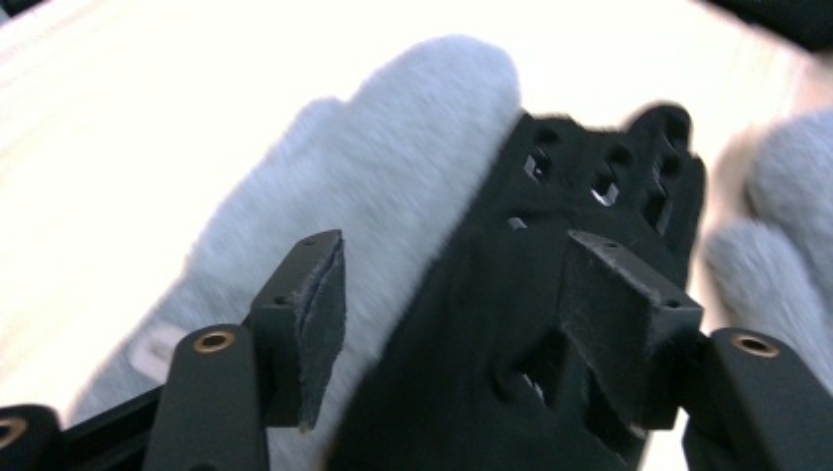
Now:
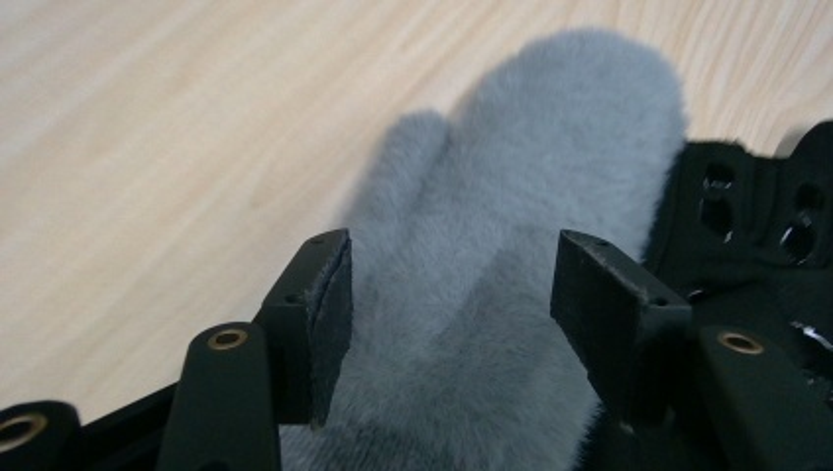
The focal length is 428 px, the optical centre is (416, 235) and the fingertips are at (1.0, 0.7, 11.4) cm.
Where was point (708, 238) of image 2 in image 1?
[527, 181]
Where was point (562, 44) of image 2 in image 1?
[433, 44]
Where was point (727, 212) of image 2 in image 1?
[548, 164]
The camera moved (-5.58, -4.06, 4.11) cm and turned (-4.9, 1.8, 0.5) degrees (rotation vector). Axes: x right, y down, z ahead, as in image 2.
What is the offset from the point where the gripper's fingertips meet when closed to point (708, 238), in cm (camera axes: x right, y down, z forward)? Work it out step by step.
Match in image 1: (527, 181)
Lens distortion: small
Corrected for the turn = (527, 181) rotated by (4.9, -1.8, -0.5) degrees = (514, 143)
Disparity in x = 514 - 708 = -194 px
Pixels from centre = 514 - 416 = 98 px
Depth = (focal length · move right - pixels from centre · move ahead) / disparity = (428 · (-5.58) - 98 · 4.11) / (-194) = (-2388.24 - 402.78) / (-194) = -2791.02 / (-194) = 14.4 cm
Right of the camera = (x - centre x) · depth / focal length = (708 - 416) · 14.4 / 428 = 9.8 cm
Down from the camera = (y - centre y) · depth / focal length = (238 - 235) · 14.4 / 428 = 0.1 cm
Offset = (right, down, depth) - fingertips = (9.8, 0.1, 14.4) - (1.0, 0.7, 11.4) = (8.8, -0.6, 3.0) cm
Between the fingers? no
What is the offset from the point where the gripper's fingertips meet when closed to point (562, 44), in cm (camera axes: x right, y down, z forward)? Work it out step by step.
Match in image 1: (433, 44)
Lens distortion: small
Corrected for the turn = (433, 44) rotated by (4.9, -1.8, -0.5) degrees = (418, -2)
Disparity in x = 418 - 562 = -144 px
Pixels from centre = 418 - 416 = 2 px
Depth = (focal length · move right - pixels from centre · move ahead) / disparity = (428 · (-5.58) - 2 · 4.11) / (-144) = (-2388.24 - 8.22) / (-144) = -2396.46 / (-144) = 16.6 cm
Right of the camera = (x - centre x) · depth / focal length = (562 - 416) · 16.6 / 428 = 5.7 cm
Down from the camera = (y - centre y) · depth / focal length = (44 - 235) · 16.6 / 428 = -7.4 cm
Offset = (right, down, depth) - fingertips = (5.7, -7.4, 16.6) - (1.0, 0.7, 11.4) = (4.7, -8.1, 5.2) cm
Between the fingers? no
